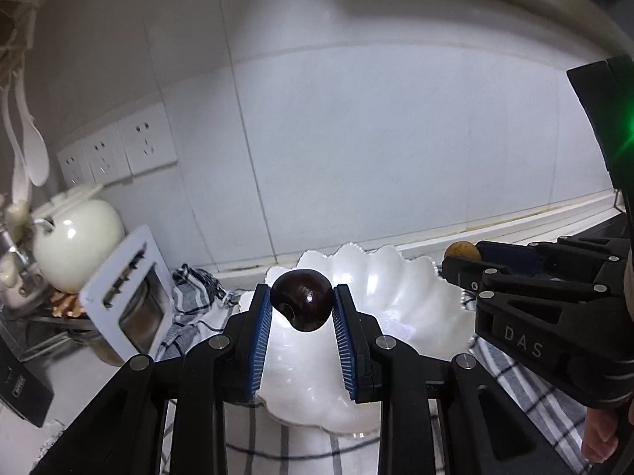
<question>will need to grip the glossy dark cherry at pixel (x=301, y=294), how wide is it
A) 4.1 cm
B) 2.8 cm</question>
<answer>B</answer>
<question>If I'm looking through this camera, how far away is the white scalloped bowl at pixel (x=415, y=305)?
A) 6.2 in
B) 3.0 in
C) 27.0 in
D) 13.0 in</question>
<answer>D</answer>
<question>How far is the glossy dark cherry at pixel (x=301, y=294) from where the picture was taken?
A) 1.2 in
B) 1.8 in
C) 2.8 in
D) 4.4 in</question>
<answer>D</answer>
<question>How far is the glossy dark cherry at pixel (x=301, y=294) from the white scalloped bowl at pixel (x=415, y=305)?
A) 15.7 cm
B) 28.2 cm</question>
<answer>B</answer>
